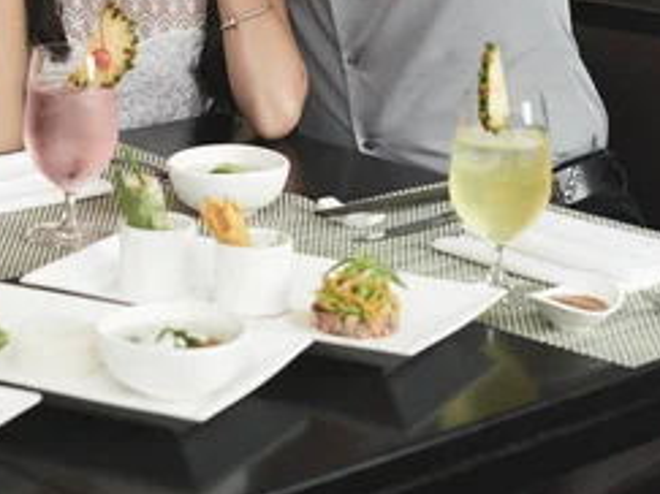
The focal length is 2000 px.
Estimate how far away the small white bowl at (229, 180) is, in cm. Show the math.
Edges: (165, 170), (289, 175)
Real span ≈ 12.6 cm
Span in the image = √((289 − 165)² + (175 − 170)²) = 124 px
Depth = focal length × real span ÷ span in the image = 2000 × 12.6 ÷ 124 = 203.2 cm
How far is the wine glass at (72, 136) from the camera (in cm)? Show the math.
Edges: (67, 56), (54, 246)
Real span ≈ 18.7 cm
Span in the image = √((67 − 54)² + (246 − 56)²) = 190 px
Depth = focal length × real span ÷ span in the image = 2000 × 18.7 ÷ 190 = 196.8 cm
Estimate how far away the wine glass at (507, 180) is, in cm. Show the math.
Edges: (468, 111), (499, 278)
Real span ≈ 15.3 cm
Span in the image = √((499 − 468)² + (278 − 111)²) = 170 px
Depth = focal length × real span ÷ span in the image = 2000 × 15.3 ÷ 170 = 180.0 cm
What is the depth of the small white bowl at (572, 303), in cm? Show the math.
Edges: (539, 313), (625, 294)
Real span ≈ 7.5 cm
Span in the image = √((625 − 539)² + (313 − 294)²) = 88 px
Depth = focal length × real span ÷ span in the image = 2000 × 7.5 ÷ 88 = 170.5 cm
